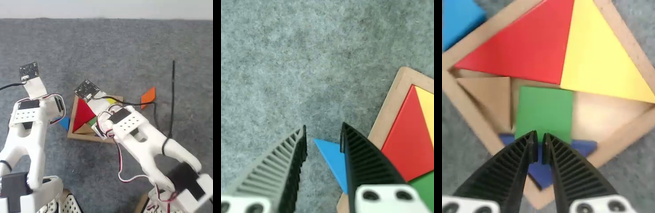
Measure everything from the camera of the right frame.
Q1. Along the viewing direction, how far away is the tan triangle @ [490, 95]? [inches]
A1. 5.2 inches

Q2. I need to know which is nearer the camera, the spot at [480, 204] or the spot at [485, 121].
A2. The spot at [480, 204]

Q3. I need to know which of the spot at [499, 109] and the spot at [560, 204] is farther from the camera.
A3. The spot at [499, 109]

